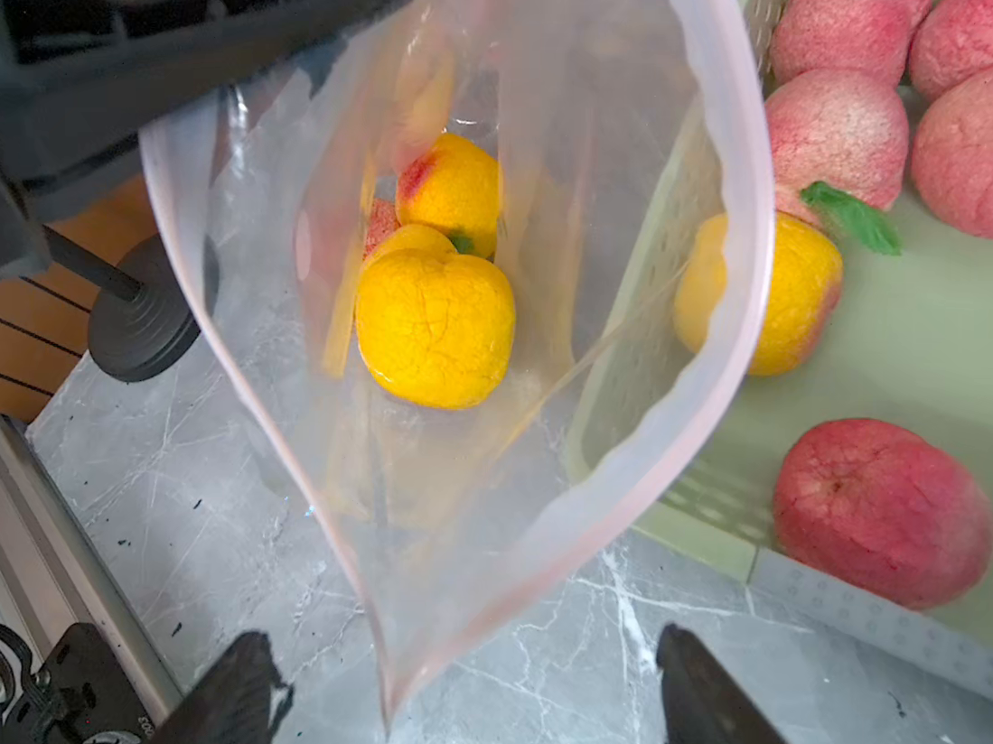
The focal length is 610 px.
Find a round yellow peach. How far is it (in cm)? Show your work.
Pixel: (434, 330)
Edges: (355, 302), (514, 330)
Size in pixels = √((514 − 355)² + (330 − 302)²) = 161 px
Real size ≈ 6.4 cm
Distance = focal length × real size / size in pixels = 610 × 6.4 / 161 = 24.2 cm
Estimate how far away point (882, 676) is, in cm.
21.9
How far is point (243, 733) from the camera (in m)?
0.084
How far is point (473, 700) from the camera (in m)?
0.269
